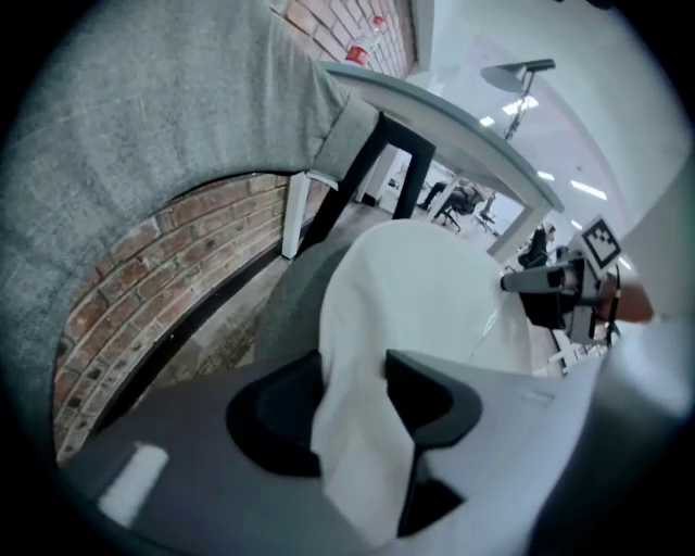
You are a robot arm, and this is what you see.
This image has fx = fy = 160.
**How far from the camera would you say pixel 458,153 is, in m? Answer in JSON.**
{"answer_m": 0.354}

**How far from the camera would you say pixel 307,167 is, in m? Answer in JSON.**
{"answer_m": 0.182}

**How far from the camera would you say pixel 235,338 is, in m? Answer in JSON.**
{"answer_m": 0.471}

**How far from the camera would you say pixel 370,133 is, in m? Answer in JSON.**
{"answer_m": 0.179}

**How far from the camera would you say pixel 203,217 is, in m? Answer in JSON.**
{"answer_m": 0.308}

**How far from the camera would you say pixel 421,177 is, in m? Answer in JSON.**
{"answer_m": 0.237}

